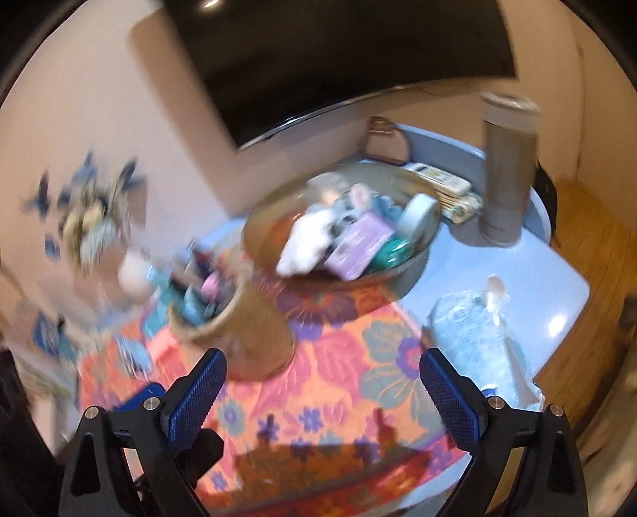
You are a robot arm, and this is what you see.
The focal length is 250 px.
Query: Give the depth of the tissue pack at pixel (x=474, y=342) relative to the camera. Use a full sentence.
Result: From the viewpoint of this photo, the tissue pack at pixel (x=474, y=342) is 163 mm away.
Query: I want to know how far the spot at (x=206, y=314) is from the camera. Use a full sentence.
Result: In this image, the depth of the spot at (x=206, y=314) is roughly 213 mm.
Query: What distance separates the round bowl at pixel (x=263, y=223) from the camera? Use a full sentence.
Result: From the look of it, the round bowl at pixel (x=263, y=223) is 368 mm from the camera.
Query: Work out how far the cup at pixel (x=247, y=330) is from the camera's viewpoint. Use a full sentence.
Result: The distance from the camera to the cup at pixel (x=247, y=330) is 209 mm.
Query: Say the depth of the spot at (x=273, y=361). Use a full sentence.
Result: The distance between the camera and the spot at (x=273, y=361) comes out to 254 mm.
